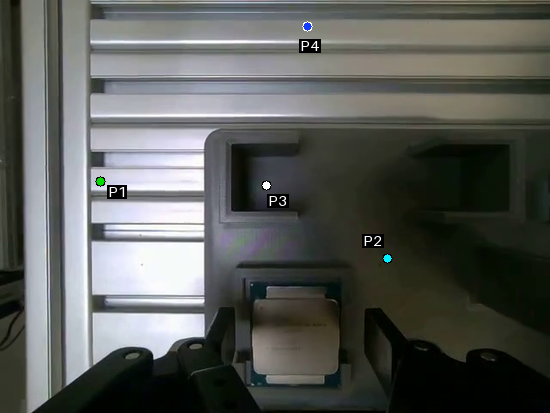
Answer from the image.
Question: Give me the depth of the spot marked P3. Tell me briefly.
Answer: 177 mm or so.

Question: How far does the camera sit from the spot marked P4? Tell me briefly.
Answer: Close to 180 mm.

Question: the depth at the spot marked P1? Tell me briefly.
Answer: 184 mm.

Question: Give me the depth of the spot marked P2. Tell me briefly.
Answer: I'd estimate 176 mm.

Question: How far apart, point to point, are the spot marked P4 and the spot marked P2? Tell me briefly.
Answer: The distance is about 131 mm.

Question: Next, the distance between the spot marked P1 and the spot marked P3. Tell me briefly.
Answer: Looks like 92 mm.

